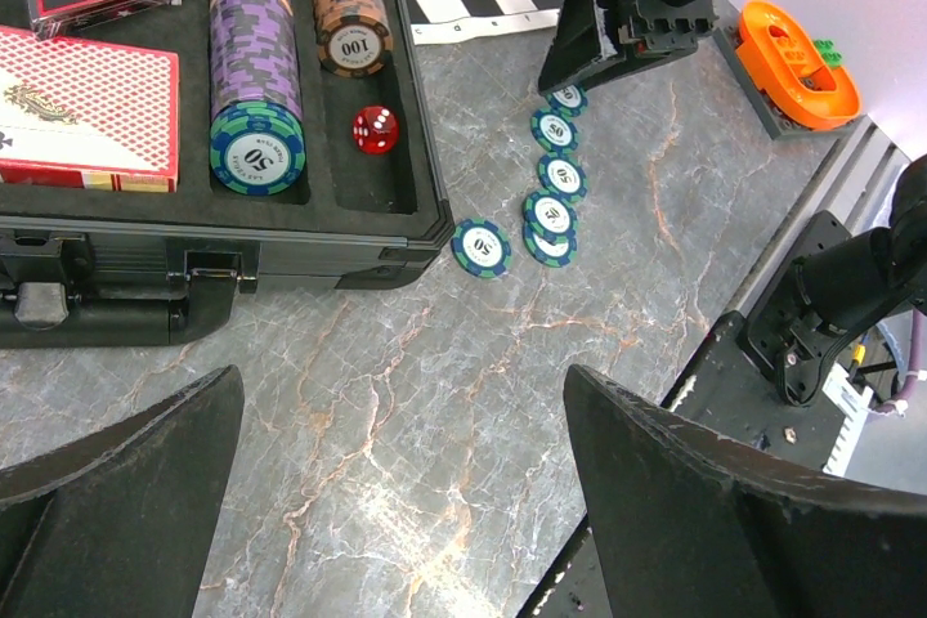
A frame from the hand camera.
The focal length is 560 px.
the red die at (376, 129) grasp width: 2.4 cm
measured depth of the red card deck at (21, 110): 20.0 cm
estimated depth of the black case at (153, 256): 21.9 cm
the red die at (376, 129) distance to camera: 27.7 cm
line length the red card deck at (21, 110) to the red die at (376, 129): 14.7 cm
